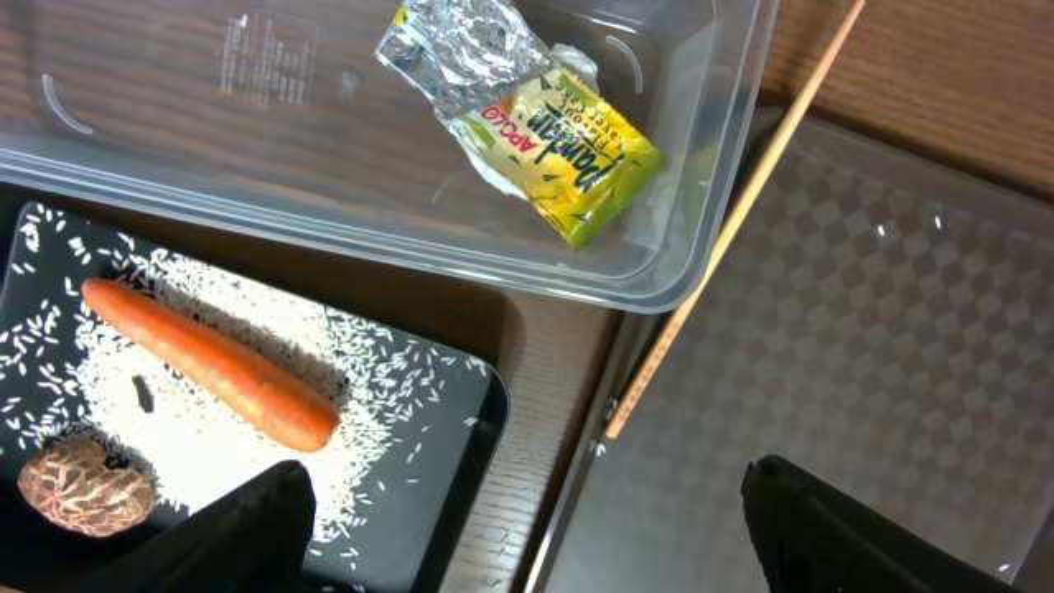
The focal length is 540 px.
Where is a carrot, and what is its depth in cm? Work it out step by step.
Location: (265, 394)
Edges: (90, 279), (328, 438)
Span in the image = √((328 - 90)² + (438 - 279)²) = 286 px
Actual span ≈ 13.9 cm
Distance = focal length × actual span / span in the image = 540 × 13.9 / 286 = 26.2 cm
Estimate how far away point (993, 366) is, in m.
0.30
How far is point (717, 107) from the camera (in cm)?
18.7
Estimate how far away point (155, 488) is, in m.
0.29
